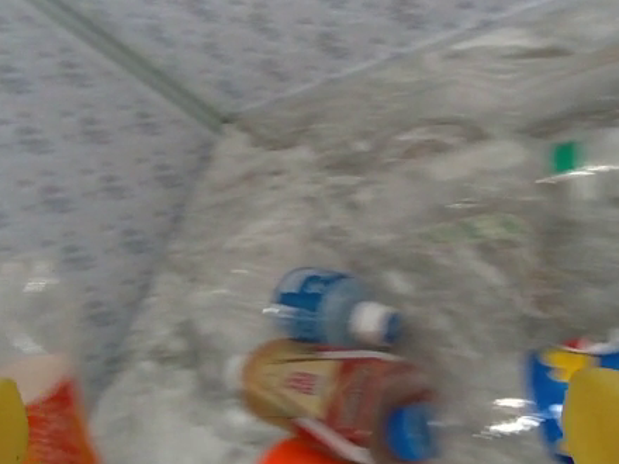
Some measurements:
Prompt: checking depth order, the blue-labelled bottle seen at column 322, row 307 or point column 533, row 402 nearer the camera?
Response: Point column 533, row 402

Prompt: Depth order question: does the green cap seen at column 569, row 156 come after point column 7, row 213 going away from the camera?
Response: No

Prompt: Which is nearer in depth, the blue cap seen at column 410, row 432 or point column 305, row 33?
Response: The blue cap seen at column 410, row 432

